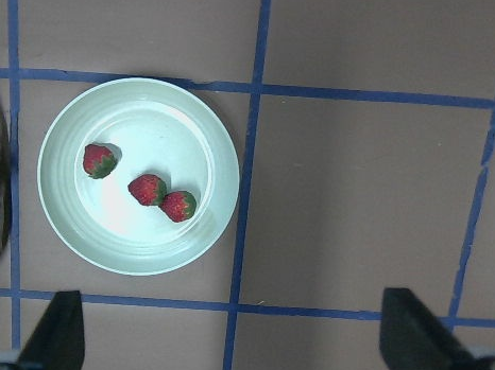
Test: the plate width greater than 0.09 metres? Yes.
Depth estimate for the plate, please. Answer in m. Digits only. 0.503
